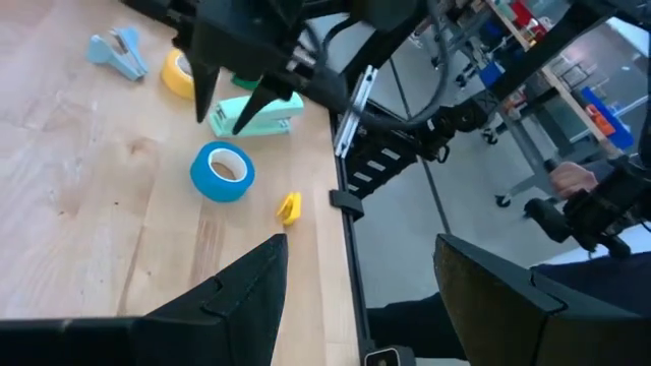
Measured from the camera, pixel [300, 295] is 34.1cm away.
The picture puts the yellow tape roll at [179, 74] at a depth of 37.6cm.
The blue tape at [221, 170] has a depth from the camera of 35.2cm.
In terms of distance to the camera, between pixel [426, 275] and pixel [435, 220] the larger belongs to pixel [435, 220].
